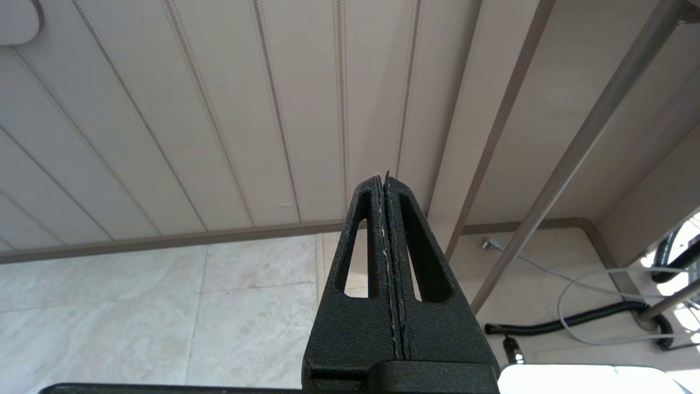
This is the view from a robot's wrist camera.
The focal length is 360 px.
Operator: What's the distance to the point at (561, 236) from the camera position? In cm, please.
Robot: Somewhere near 99.2 cm.
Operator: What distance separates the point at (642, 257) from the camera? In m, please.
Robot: It's 0.878 m away.
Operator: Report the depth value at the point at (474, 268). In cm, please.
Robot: 94.6 cm from the camera.
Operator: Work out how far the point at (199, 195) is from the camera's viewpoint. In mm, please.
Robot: 844 mm.
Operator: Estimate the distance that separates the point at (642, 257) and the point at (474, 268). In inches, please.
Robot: The distance is about 15.8 in.
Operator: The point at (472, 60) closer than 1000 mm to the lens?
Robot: Yep
